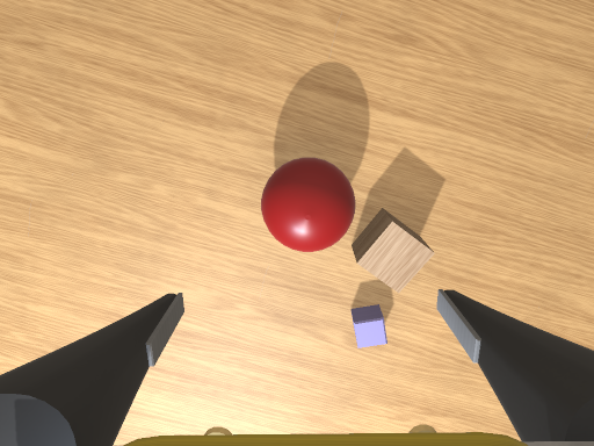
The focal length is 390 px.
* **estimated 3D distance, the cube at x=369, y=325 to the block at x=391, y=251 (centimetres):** 7
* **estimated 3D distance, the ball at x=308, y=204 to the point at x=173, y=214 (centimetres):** 13
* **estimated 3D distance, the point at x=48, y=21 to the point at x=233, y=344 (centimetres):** 29
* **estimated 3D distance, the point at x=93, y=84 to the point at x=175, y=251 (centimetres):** 14
